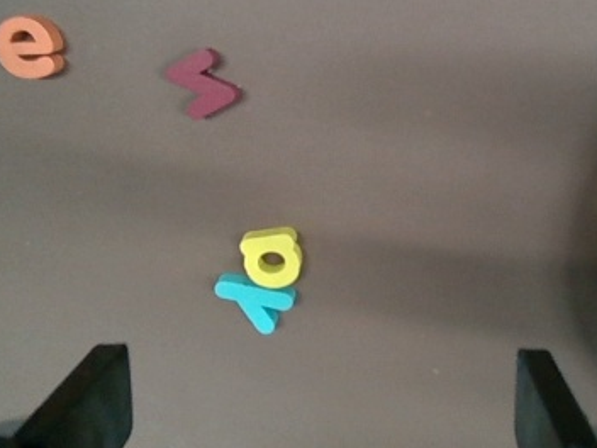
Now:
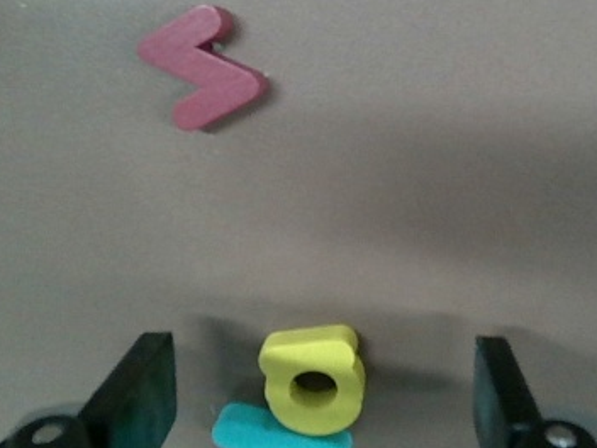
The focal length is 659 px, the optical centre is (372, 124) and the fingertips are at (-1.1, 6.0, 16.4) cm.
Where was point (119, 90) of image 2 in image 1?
[153, 95]
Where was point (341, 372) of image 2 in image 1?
[287, 252]
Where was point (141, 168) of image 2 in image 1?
[167, 139]
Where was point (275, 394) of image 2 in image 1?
[250, 265]
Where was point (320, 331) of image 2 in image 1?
[274, 230]
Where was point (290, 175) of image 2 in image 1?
[255, 142]
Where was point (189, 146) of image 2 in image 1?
[194, 127]
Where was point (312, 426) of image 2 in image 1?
[271, 283]
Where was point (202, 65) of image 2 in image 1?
[202, 83]
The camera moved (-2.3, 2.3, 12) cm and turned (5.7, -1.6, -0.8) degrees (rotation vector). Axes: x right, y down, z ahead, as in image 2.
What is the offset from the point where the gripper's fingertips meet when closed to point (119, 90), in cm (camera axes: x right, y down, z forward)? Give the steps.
Same point in image 1: (153, 95)
Lens distortion: small
With the camera's turn undone = (153, 95) rotated by (-5.7, 1.6, 0.8) degrees = (173, 158)
Shift in y = 158 - 90 = 68 px
Pixels from centre = 158 - 124 = 34 px
Depth = (focal length × move down - pixels from centre × move ahead) / shift = (659 × 2.3 - 34 × 12) / 68 = (1515.7 - 408) / 68 = 1107.7 / 68 = 16.3 cm
Right of the camera = (x - centre x) × depth / focal length = (119 - 372) × 16.3 / 659 = -6.3 cm
Down from the camera = (y - centre y) × depth / focal length = (90 - 124) × 16.3 / 659 = -0.8 cm
From the fingertips = (right, down, depth) - fingertips = (-6.3, -0.8, 16.3) - (-1.1, 6.0, 16.4) = (-5.2, -6.8, -0.1) cm
Would closing now pinch that exact spot? no
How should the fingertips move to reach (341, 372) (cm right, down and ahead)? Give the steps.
Same point in image 1: (287, 252)
Lens distortion: small
With the camera's turn undone = (287, 252) rotated by (-5.7, 1.6, 0.8) degrees = (302, 320)
Shift in y = 320 - 372 = -52 px
Pixels from centre = 320 - 124 = 196 px
Depth = (focal length × move down - pixels from centre × move ahead) / shift = (659 × 2.3 - 196 × 12) / (-52) = (1515.7 - 2352) / (-52) = -836.3 / (-52) = 16.1 cm
Right of the camera = (x - centre x) × depth / focal length = (341 - 372) × 16.1 / 659 = -0.8 cm
Down from the camera = (y - centre y) × depth / focal length = (372 - 124) × 16.1 / 659 = 6.1 cm
From the fingertips = (right, down, depth) - fingertips = (-0.8, 6.1, 16.1) - (-1.1, 6.0, 16.4) = (0.3, 0.1, -0.3) cm
Would closing now pinch that exact spot? yes
